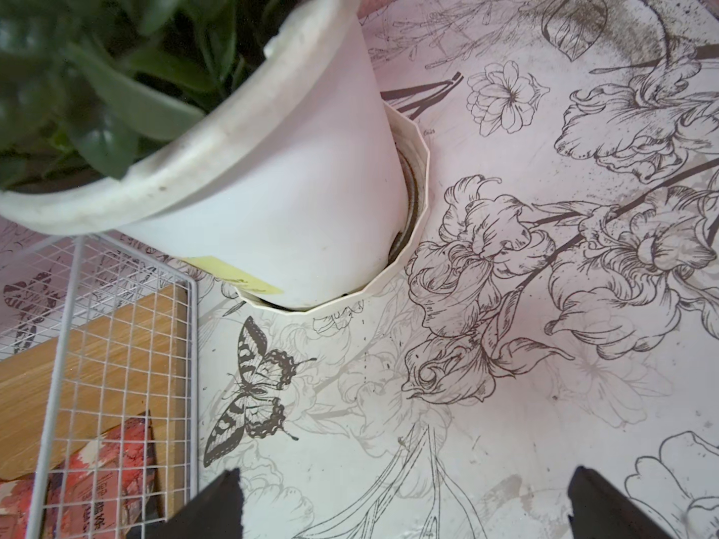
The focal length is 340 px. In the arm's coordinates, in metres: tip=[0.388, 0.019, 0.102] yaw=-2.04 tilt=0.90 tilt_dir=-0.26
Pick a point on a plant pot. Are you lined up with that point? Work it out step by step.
Plant pot: pixel (270, 196)
Going straight down, the gripper lands at: (453, 476)
Offset right in the picture ~ -0.048 m
Offset up in the picture ~ 0.091 m
Picture right, in the arm's axes = (cos(yaw), sin(yaw)) = (cos(-2.04), sin(-2.04)) = (-0.452, -0.892)
Picture up, in the arm's axes = (-sin(yaw), cos(yaw)) = (0.892, -0.452)
Move = offset right * picture right + offset up * picture up = -0.048 * (-0.452, -0.892) + 0.091 * (0.892, -0.452) = (0.103, 0.002) m
New position = tip + move = (0.388, 0.019) + (0.103, 0.002) = (0.491, 0.021) m
Length of the move = sqrt(0.103**2 + 0.002**2) = 0.103 m
Lined up (within 0.02 m)? 0.103 >= 0.02, so no
